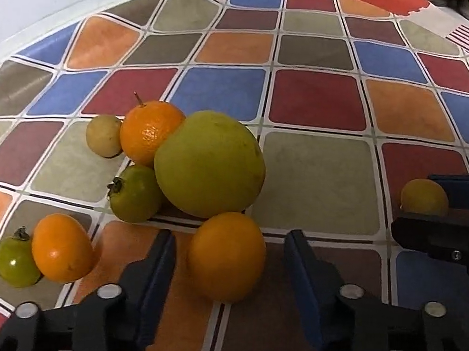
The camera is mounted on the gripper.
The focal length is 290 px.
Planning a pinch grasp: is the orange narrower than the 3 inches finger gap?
Yes
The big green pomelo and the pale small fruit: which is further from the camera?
pale small fruit
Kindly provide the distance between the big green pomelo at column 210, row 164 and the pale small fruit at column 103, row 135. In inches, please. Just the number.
3.5
